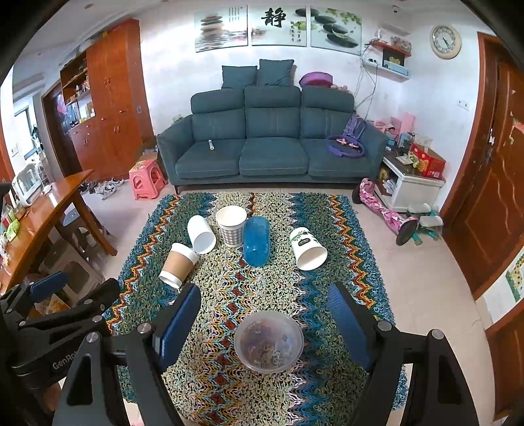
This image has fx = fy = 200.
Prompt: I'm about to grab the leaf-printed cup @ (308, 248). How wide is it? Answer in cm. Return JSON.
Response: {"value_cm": 6.1}

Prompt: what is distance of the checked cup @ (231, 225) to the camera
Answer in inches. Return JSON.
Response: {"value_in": 17.2}

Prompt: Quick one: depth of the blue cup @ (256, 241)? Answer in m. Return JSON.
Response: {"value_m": 0.429}

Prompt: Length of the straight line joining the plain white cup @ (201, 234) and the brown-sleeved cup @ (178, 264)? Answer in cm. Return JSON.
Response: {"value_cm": 8.9}

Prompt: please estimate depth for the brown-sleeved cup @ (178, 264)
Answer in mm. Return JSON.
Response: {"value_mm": 395}

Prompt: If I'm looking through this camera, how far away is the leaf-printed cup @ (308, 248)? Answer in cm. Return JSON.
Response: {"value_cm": 40.5}

